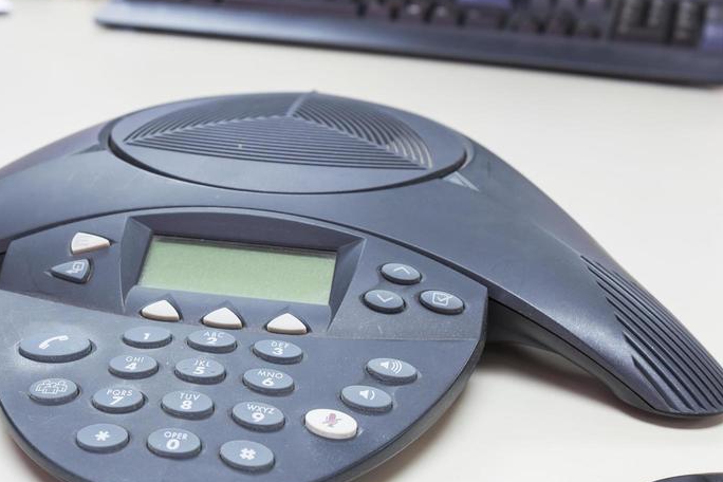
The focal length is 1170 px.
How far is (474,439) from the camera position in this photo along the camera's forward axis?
0.35 meters

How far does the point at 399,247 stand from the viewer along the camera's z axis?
1.25 feet

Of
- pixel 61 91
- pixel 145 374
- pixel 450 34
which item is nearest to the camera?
pixel 145 374

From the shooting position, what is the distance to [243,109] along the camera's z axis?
451 millimetres

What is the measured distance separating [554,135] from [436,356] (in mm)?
359

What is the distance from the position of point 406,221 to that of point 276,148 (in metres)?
0.06

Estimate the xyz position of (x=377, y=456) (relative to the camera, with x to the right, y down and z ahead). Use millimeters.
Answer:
(4, 56, 304)

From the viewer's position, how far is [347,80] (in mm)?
773

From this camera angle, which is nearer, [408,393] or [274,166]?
[408,393]

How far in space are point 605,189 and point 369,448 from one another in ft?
1.05

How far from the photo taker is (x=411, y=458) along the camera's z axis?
0.34 meters

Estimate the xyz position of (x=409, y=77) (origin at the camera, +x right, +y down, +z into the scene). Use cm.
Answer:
(3, -11, 79)

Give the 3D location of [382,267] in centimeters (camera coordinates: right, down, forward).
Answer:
(1, 1, 37)

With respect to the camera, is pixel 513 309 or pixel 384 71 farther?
pixel 384 71

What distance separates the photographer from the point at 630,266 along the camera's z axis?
49 centimetres

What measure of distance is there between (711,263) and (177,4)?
0.51 meters

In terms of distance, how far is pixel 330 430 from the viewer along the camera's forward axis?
1.00 feet

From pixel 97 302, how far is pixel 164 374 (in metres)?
0.05

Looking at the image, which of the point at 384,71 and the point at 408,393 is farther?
the point at 384,71

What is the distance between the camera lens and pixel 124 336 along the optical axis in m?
0.34

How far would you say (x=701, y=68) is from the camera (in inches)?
32.2

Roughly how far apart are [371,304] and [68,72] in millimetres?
450

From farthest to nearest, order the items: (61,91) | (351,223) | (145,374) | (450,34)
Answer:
(450,34)
(61,91)
(351,223)
(145,374)
